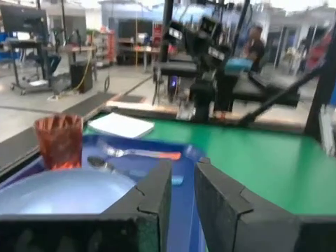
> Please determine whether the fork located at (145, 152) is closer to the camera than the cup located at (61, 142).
no
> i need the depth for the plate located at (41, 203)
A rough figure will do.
~38 centimeters
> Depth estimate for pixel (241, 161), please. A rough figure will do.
~61 centimeters
